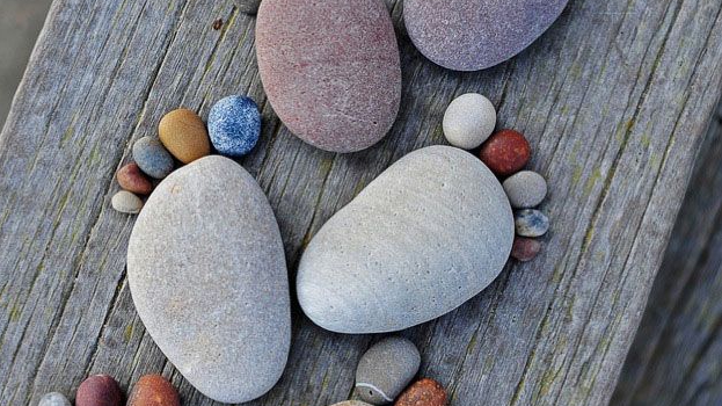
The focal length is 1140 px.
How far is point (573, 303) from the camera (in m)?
0.341
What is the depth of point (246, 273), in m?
0.327
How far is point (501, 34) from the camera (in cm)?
33.2
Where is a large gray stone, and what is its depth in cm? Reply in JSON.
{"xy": [212, 280], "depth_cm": 32.7}
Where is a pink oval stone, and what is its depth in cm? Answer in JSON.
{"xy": [328, 56], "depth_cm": 32.7}
